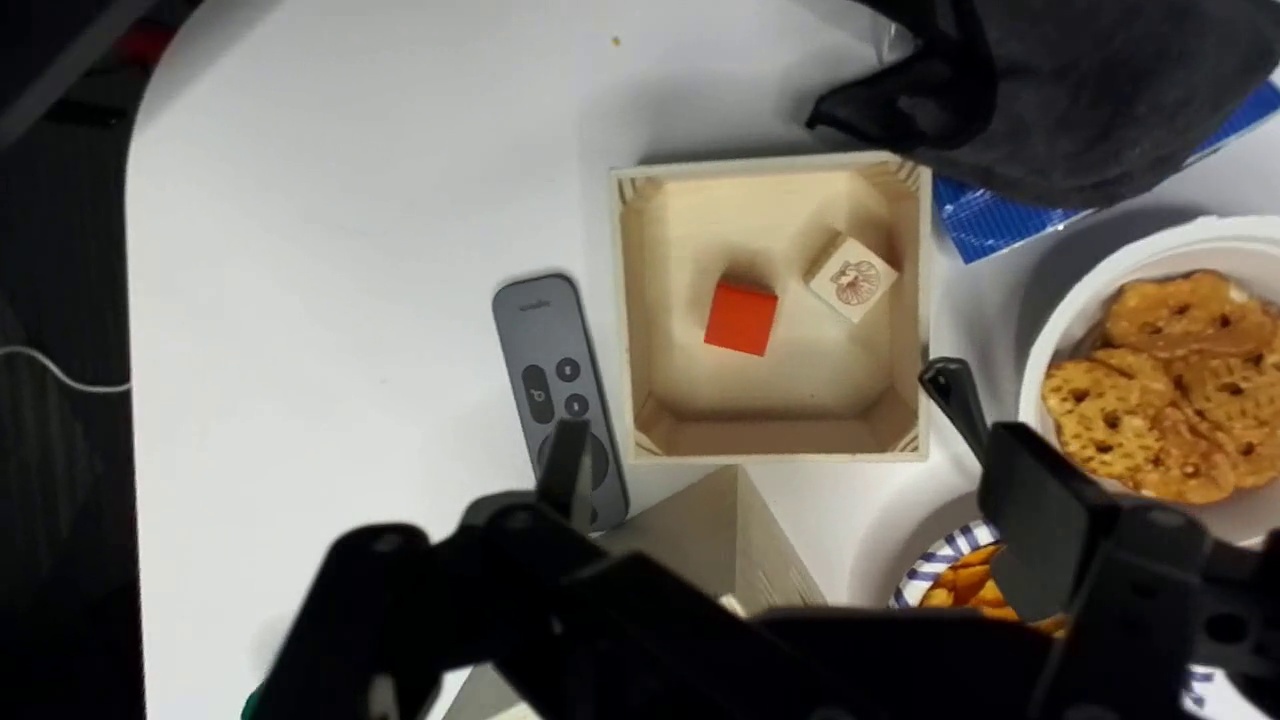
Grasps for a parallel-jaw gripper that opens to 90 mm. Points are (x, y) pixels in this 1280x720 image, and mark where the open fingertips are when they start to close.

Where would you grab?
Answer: [[690, 302], [791, 325]]

